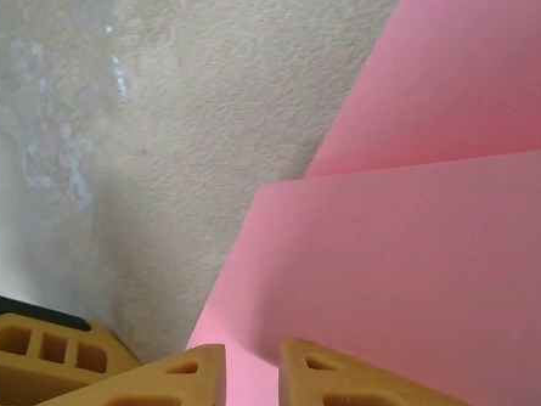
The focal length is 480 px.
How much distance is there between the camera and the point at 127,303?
5.80 inches

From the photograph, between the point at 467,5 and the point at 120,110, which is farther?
the point at 120,110

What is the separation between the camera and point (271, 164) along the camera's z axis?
3.72 inches

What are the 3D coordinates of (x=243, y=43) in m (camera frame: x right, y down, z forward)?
(-0.005, -0.030, 0.089)

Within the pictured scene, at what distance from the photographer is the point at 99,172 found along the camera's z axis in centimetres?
13.3

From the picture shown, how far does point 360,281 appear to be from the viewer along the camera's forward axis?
3.22 inches

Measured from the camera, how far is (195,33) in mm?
95

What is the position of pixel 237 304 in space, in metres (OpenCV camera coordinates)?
(-0.007, 0.021, 0.099)

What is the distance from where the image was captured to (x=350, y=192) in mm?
80

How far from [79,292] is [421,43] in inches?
5.57

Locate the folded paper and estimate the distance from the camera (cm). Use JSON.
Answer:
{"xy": [449, 266], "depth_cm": 7.4}

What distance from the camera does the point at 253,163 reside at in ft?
0.32

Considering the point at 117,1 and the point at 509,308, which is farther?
the point at 117,1

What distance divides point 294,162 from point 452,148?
0.03 meters

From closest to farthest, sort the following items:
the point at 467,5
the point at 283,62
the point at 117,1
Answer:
the point at 467,5 < the point at 283,62 < the point at 117,1

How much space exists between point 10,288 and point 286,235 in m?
0.17

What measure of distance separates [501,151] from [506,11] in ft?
0.06

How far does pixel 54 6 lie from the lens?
121 millimetres
